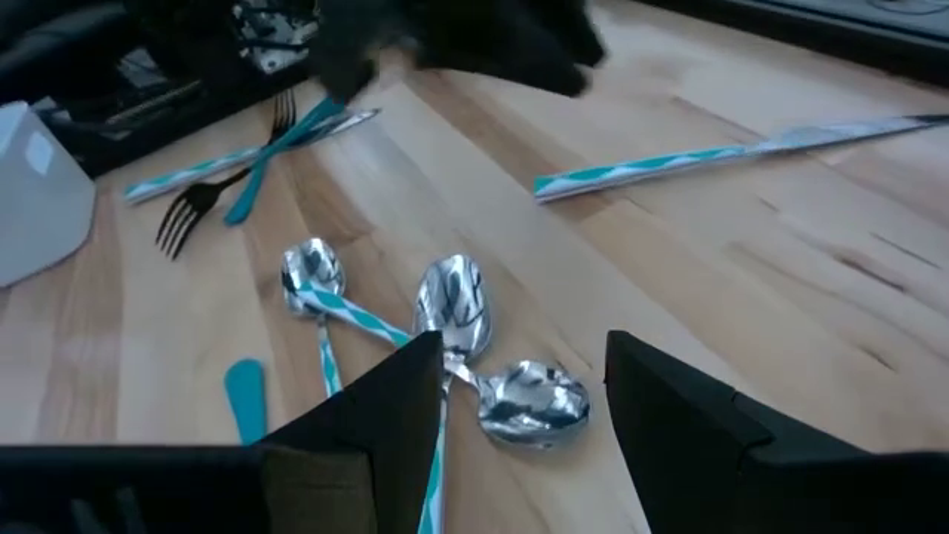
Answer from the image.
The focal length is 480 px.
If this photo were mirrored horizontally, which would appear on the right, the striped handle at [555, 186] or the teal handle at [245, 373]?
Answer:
the teal handle
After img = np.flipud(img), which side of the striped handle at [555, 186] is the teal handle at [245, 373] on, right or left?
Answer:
left
